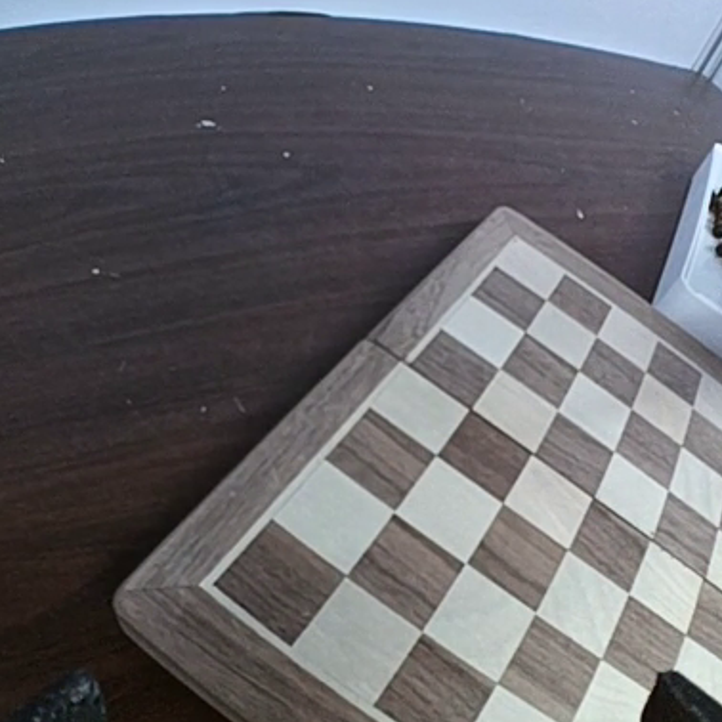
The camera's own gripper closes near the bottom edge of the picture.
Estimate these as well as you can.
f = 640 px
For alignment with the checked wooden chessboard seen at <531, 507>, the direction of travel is right.
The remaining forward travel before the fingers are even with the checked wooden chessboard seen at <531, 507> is 0.131 m.
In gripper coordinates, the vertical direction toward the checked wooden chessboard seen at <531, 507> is down.
